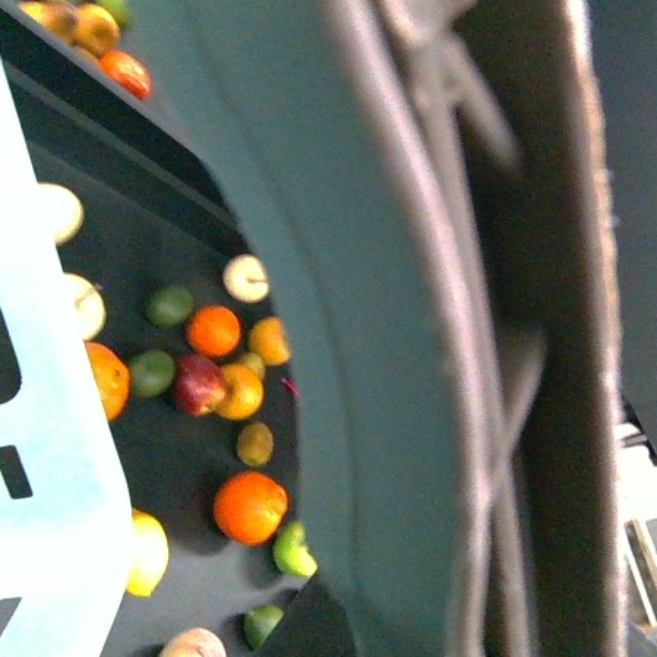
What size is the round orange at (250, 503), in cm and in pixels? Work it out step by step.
Real size ≈ 8.8 cm
Opposite edges: (232, 539), (264, 476)
Size in the image = √((264 - 232)² + (539 - 476)²) = 71 px
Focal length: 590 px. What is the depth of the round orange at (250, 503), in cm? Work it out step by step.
Depth = focal length × real size / size in the image = 590 × 8.8 / 71 = 73.1 cm
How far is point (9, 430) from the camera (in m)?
0.217
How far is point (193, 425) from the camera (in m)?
0.811
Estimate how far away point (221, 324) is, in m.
0.842
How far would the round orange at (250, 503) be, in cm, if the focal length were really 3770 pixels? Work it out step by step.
Depth = focal length × real size / size in the image = 3770 × 8.8 / 71 = 467.3 cm
